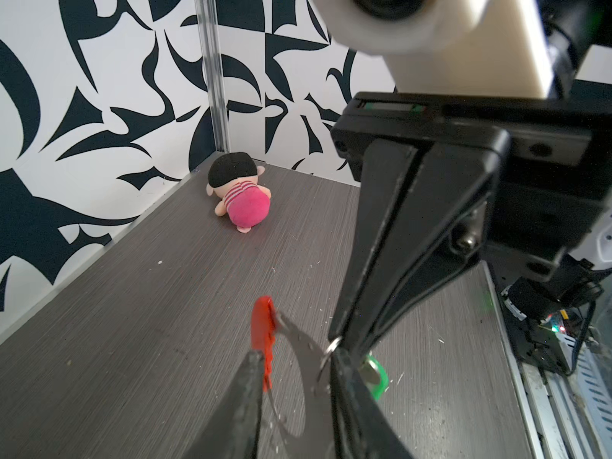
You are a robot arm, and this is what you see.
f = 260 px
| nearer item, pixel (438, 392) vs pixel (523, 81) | Pixel (523, 81). |
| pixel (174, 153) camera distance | 637 millimeters. |
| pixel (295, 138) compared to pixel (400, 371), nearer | Pixel (400, 371). |
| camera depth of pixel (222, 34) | 626 millimeters. |
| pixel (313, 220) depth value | 596 millimeters. |
